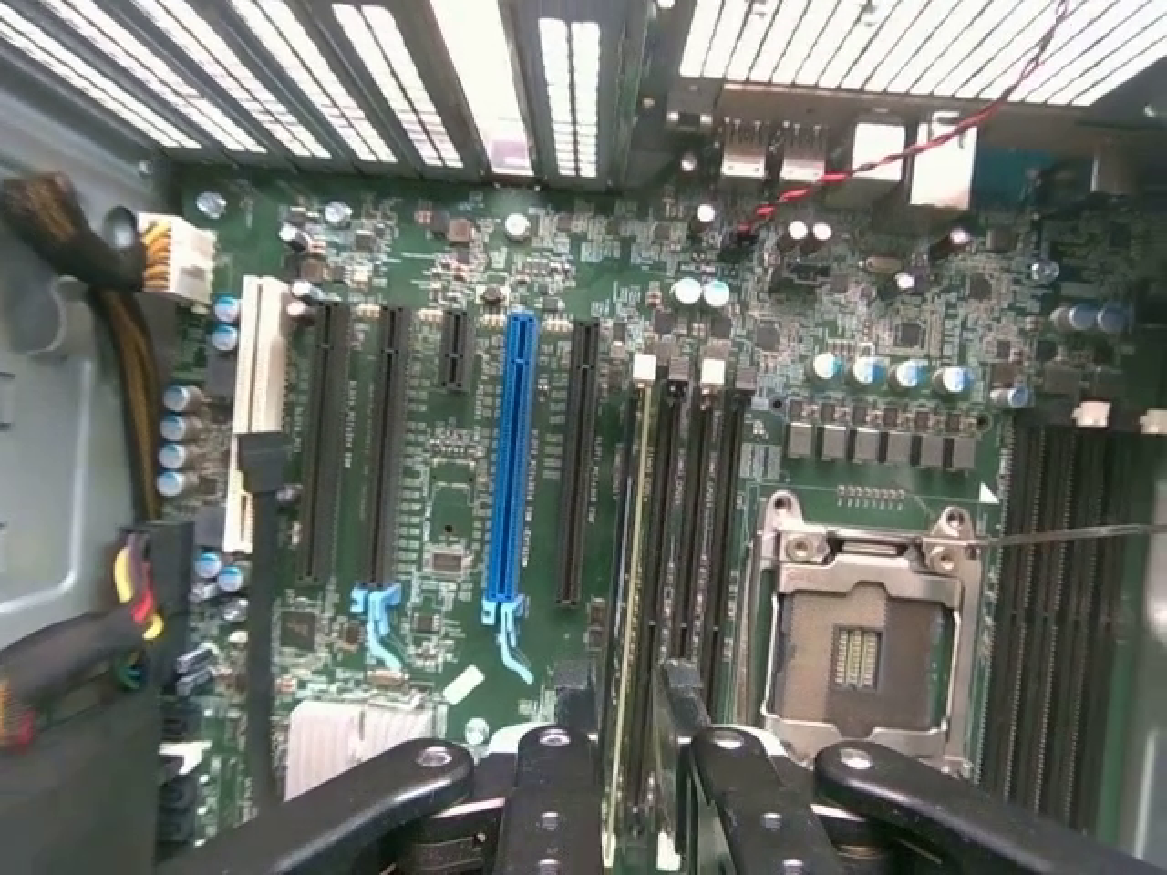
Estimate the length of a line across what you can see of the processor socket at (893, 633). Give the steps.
Actual size: about 6.7 cm
Edge pixels: (771, 626), (975, 638)
Size in the image = sqrt((975 - 771)^2 + (638 - 626)^2) = 204 px
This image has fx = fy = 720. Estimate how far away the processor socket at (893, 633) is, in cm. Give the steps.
Depth = focal length * actual size / size in the image = 720 * 6.7 / 204 = 23.6 cm
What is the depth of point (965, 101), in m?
0.194
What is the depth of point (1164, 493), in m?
0.231
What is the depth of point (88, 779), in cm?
18.3
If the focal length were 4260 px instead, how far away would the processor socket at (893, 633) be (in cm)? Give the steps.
Depth = focal length * actual size / size in the image = 4260 * 6.7 / 204 = 139.9 cm
